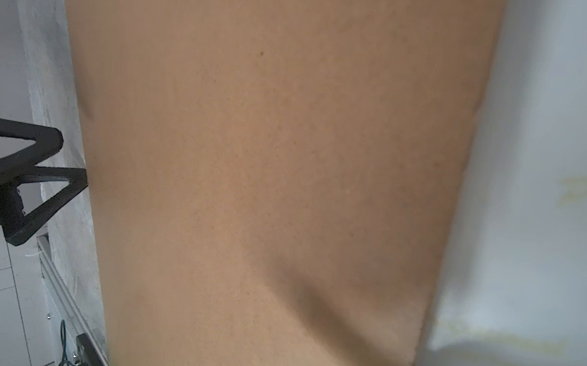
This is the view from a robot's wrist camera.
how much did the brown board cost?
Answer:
can't tell from a photo
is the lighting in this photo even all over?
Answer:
no, there are soft shadows, including a dark streak near the bottom.
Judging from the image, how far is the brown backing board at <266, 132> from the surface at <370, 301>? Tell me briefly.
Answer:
The distance is about 60 mm.
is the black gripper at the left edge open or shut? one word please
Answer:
open
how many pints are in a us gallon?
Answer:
8 pints
